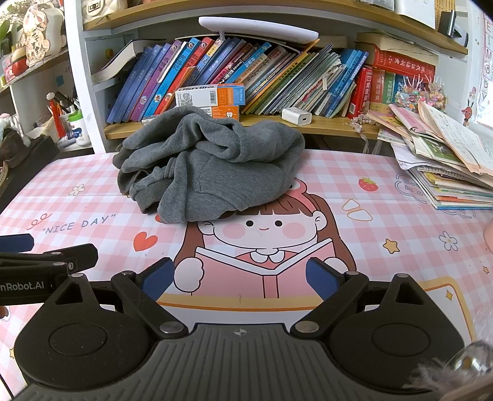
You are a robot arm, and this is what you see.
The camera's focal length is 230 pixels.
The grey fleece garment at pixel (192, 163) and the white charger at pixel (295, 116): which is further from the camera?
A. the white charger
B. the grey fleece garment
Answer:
A
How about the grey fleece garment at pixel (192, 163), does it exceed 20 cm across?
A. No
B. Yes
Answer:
A
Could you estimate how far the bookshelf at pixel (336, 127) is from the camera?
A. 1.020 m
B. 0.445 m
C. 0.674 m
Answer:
B
